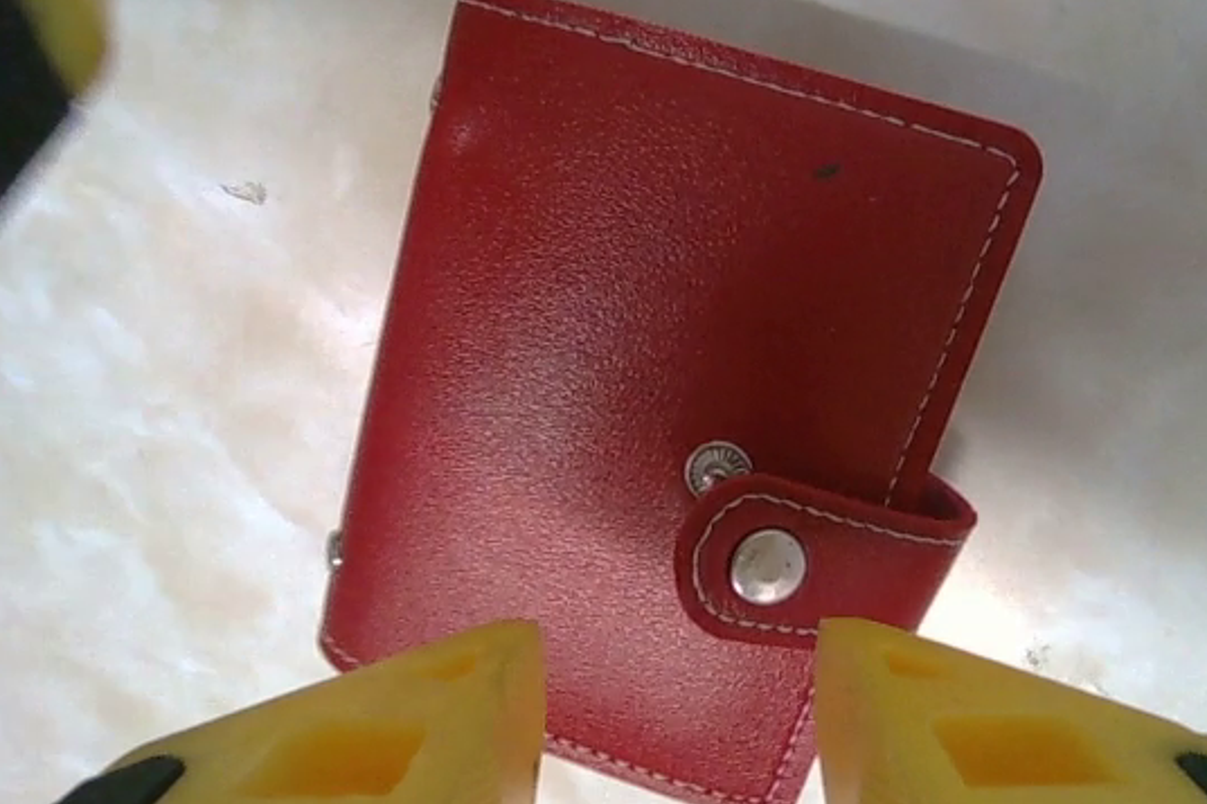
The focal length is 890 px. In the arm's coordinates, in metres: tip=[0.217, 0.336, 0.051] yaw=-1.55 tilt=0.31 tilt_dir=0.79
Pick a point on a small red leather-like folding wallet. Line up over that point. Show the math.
Small red leather-like folding wallet: at (701, 271)
Going straight down, the gripper lands at: (710, 575)
Gap right in the image: about -0.002 m
Gap up in the image: about 0.037 m
Image right, in the arm's axes = (cos(yaw), sin(yaw)) = (cos(-1.55), sin(-1.55)) = (0.021, -1.000)
Image up, in the arm's axes = (-sin(yaw), cos(yaw)) = (1.000, 0.021)
Move = gap right * image right + gap up * image up = -0.002 * (0.021, -1.000) + 0.037 * (1.000, 0.021) = (0.037, 0.003) m
New position = tip + move = (0.217, 0.336) + (0.037, 0.003) = (0.254, 0.339) m
Length of the move = sqrt(0.037^2 + 0.003^2) = 0.037 m
Lined up to begin with (within 0.02 m)? 0.037 >= 0.02, so no
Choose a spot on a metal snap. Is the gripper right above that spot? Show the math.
Metal snap: at (771, 564)
Going straight down, the gripper lands at: (710, 575)
Gap right in the image: about 0.008 m
Gap up in the image: about 0.002 m
Image right, in the arm's axes = (cos(yaw), sin(yaw)) = (cos(-1.55), sin(-1.55)) = (0.021, -1.000)
Image up, in the arm's axes = (-sin(yaw), cos(yaw)) = (1.000, 0.021)
Move = gap right * image right + gap up * image up = 0.008 * (0.021, -1.000) + 0.002 * (1.000, 0.021) = (0.002, -0.008) m
New position = tip + move = (0.217, 0.336) + (0.002, -0.008) = (0.219, 0.328) m
Length of the move = sqrt(0.002^2 + (-0.008)^2) = 0.008 m
Lined up (within 0.02 m)? 0.008 < 0.02, so yes
